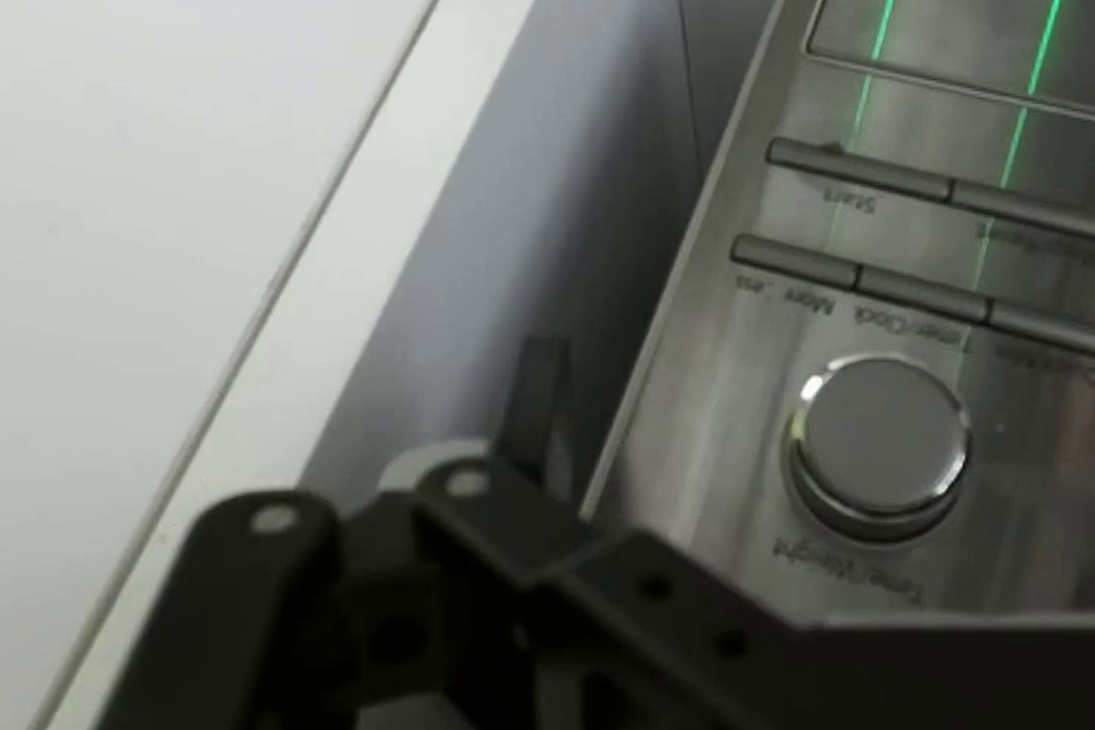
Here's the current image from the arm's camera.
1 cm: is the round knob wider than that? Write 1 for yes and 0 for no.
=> 1
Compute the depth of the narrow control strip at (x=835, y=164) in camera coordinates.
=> 20.5 cm
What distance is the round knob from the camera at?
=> 16.8 cm
